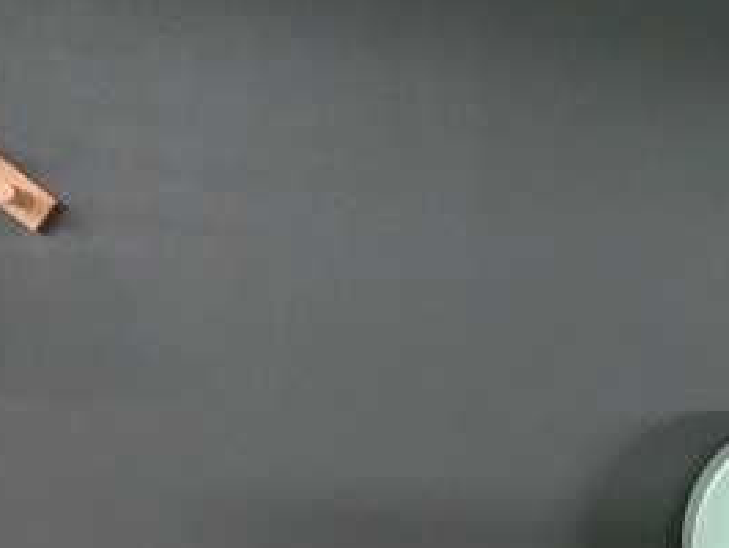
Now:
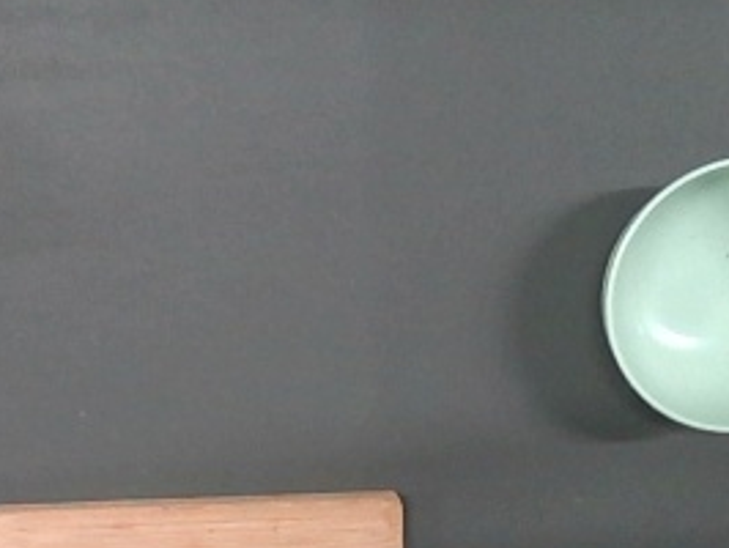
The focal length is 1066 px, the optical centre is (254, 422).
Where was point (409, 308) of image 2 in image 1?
[481, 504]
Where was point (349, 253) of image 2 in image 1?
[427, 441]
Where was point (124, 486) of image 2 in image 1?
out of view
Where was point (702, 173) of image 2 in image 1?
out of view
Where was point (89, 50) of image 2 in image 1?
[190, 205]
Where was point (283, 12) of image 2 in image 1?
[392, 193]
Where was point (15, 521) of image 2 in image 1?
out of view
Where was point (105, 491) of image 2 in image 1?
out of view
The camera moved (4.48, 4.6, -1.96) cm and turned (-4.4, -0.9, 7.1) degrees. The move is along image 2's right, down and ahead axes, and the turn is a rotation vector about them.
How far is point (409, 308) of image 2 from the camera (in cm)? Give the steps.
Same point in image 1: (481, 504)
Lens distortion: small
Without the rotation = (481, 504) rotated by (4.4, 0.9, -7.1) degrees = (501, 393)
Shift in x = 501 - 409 = 92 px
Pixels from centre = 501 - 254 = 247 px
Depth = (focal length * move right - pixels from centre * move ahead) / shift = (1066 * 4.48 - 247 * (-1.96)) / 92 = (4775.68 - (-484.12)) / 92 = 5259.8 / 92 = 57.2 cm
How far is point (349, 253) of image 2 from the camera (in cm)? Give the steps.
Same point in image 1: (427, 441)
Lens distortion: small
Without the rotation = (427, 441) rotated by (4.4, 0.9, -7.1) degrees = (441, 337)
Shift in x = 441 - 349 = 92 px
Pixels from centre = 441 - 254 = 187 px
Depth = (focal length * move right - pixels from centre * move ahead) / shift = (1066 * 4.48 - 187 * (-1.96)) / 92 = (4775.68 - (-366.52)) / 92 = 5142.2 / 92 = 55.9 cm
